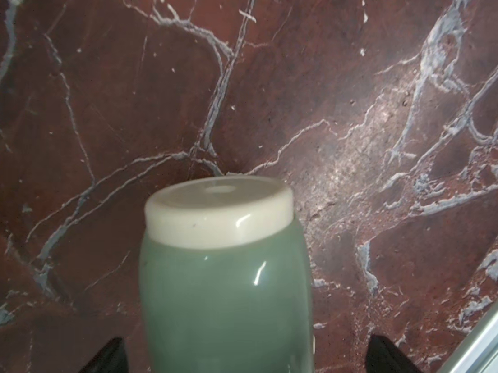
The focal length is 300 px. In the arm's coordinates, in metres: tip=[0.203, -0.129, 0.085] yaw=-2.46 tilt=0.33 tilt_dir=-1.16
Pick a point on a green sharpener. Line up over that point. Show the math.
Green sharpener: at (223, 306)
Going straight down, the gripper lands at: (248, 348)
Offset right in the image ≈ -0.008 m
Offset up in the image ≈ 0.019 m
Image right, in the arm's axes = (cos(yaw), sin(yaw)) = (cos(-2.46), sin(-2.46)) = (-0.777, -0.630)
Image up, in the arm's axes = (-sin(yaw), cos(yaw)) = (0.630, -0.777)
Move = offset right × image right + offset up × image up = -0.008 × (-0.777, -0.630) + 0.019 × (0.630, -0.777) = (0.018, -0.010) m
Target = tip + move = (0.203, -0.129) + (0.018, -0.010) = (0.221, -0.139) m
Distance to move = √(0.018² + (-0.010)²) = 0.021 m
Already lined up (within 0.02 m)? 0.021 ≥ 0.02, so no
